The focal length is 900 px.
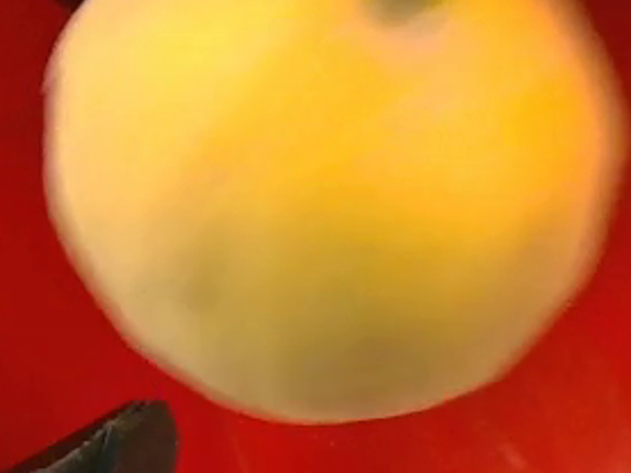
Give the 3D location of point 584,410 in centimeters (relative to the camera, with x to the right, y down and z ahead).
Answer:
(5.5, 3.6, 17.6)

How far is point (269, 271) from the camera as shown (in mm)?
124

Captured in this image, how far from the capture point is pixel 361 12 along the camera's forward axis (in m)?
0.117

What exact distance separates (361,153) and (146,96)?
0.103ft

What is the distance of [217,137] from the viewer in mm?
124

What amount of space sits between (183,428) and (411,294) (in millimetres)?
87

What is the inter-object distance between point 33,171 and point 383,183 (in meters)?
0.077

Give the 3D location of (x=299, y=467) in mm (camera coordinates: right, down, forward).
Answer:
(-3, 52, 199)

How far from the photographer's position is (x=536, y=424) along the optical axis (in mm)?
180

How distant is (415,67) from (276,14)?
1.9cm

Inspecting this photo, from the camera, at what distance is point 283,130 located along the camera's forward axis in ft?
0.395

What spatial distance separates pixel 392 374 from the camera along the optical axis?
0.419 ft

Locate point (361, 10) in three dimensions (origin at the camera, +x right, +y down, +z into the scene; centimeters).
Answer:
(0.6, -2.9, 11.7)

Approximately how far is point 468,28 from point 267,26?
0.026 m

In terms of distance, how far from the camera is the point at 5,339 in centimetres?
15.7

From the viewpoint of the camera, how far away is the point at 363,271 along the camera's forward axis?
0.397 feet

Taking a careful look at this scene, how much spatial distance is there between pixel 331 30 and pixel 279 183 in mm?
21

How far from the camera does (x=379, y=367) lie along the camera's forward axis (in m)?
0.127
